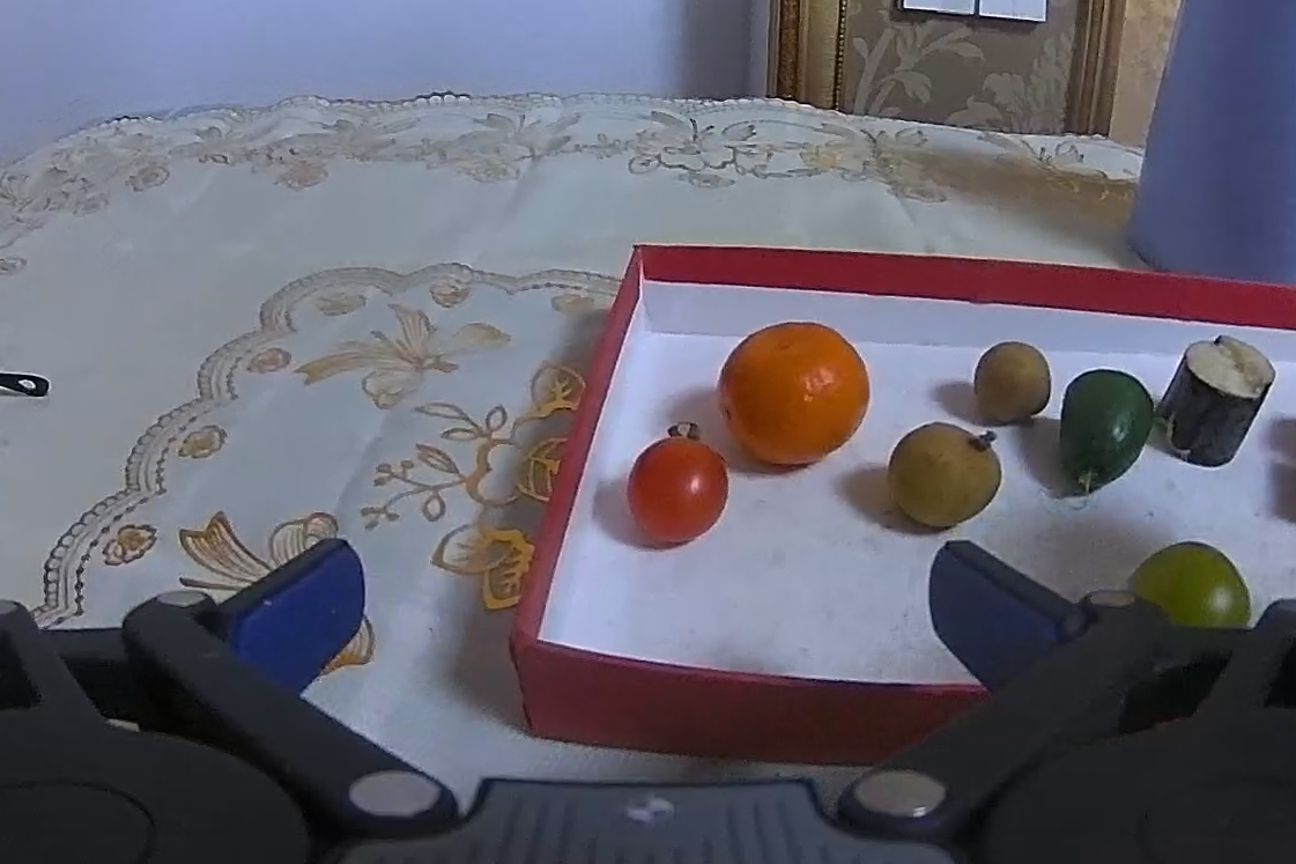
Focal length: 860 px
Measured across, the red tomato @ x=675, y=480 comes to 27 mm.
Straight-line distance, the dark green fruit @ x=1106, y=416 to the red tomato @ x=675, y=480: 131 mm.
The distance from the camera to the red tray is 197 mm.
